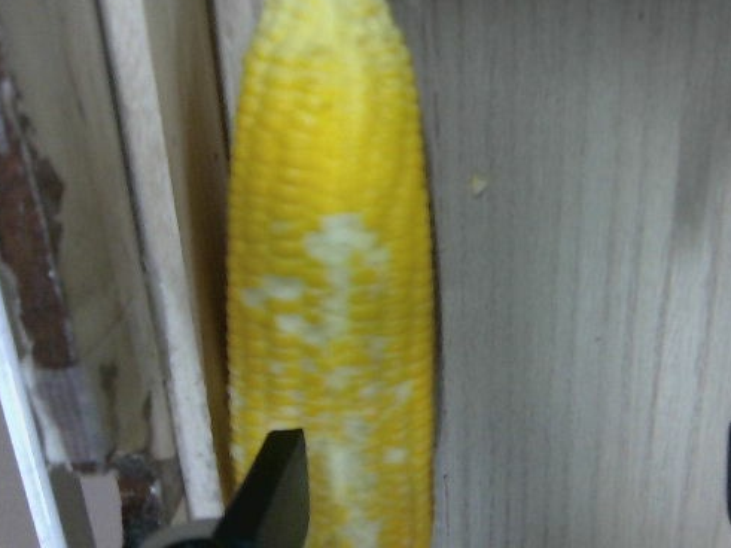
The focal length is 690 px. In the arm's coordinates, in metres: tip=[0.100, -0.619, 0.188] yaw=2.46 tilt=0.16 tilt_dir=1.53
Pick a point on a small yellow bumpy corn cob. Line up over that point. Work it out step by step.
Small yellow bumpy corn cob: pixel (329, 228)
Where the gripper would land: (478, 326)
Offset right in the picture ≈ -0.043 m
Offset up in the picture ≈ 0.040 m
Picture right, in the arm's axes = (cos(yaw), sin(yaw)) = (cos(2.46), sin(2.46)) = (-0.777, 0.630)
Picture up, in the arm's axes = (-sin(yaw), cos(yaw)) = (-0.630, -0.777)
Move = offset right · picture right + offset up · picture up = -0.043 · (-0.777, 0.630) + 0.040 · (-0.630, -0.777) = (0.008, -0.058) m
Goal = tip + move = (0.100, -0.619) + (0.008, -0.058) = (0.108, -0.677) m
Distance to move = √(0.008² + (-0.058)²) = 0.059 m
Already lined up (within 0.02 m)? 0.059 ≥ 0.02, so no
